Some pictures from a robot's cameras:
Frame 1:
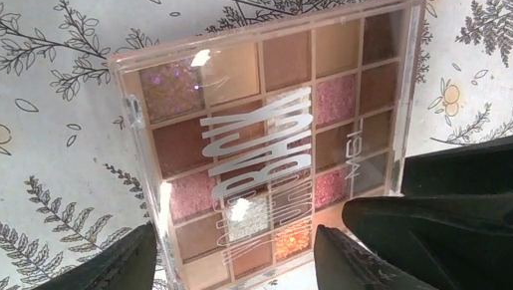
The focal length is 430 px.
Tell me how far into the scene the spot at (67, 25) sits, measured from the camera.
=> around 16.0 centimeters
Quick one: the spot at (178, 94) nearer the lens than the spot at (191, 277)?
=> yes
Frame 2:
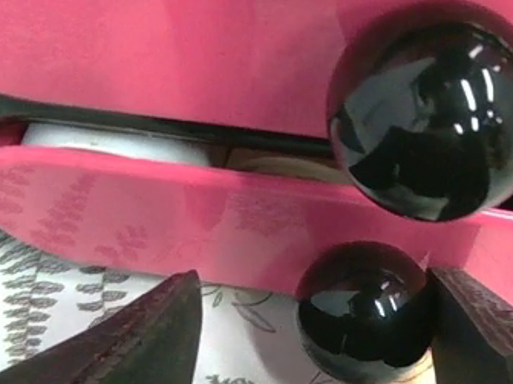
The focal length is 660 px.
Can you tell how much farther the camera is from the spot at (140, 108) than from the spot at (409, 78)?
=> around 3.0 centimeters
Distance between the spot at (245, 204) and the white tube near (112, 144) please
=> around 2.8 centimeters
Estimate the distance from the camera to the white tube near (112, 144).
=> around 13.0 centimeters
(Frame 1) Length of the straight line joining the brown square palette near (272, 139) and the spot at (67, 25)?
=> around 8.7 centimeters
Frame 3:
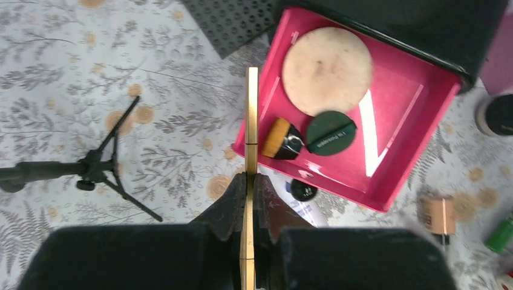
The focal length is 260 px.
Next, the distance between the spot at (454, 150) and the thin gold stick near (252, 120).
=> around 40.6 centimeters
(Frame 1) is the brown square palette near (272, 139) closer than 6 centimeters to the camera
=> no
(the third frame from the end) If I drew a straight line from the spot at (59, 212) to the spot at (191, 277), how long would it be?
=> around 5.9 centimeters
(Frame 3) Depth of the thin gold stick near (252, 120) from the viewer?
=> around 12.7 centimeters
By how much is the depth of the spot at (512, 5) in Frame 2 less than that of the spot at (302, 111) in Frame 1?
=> 6.2 centimeters
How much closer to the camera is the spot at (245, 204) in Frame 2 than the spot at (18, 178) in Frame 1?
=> 2.8 centimeters
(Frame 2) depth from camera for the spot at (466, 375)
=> around 10.9 centimeters
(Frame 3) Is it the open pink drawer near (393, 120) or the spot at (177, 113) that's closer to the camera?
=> the open pink drawer near (393, 120)
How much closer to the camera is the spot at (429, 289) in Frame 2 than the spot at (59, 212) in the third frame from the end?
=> 3.5 centimeters
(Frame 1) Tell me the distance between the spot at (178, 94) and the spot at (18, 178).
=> around 7.8 centimeters
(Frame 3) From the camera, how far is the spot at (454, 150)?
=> around 39.5 centimeters
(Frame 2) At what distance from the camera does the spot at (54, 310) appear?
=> around 17.0 centimeters
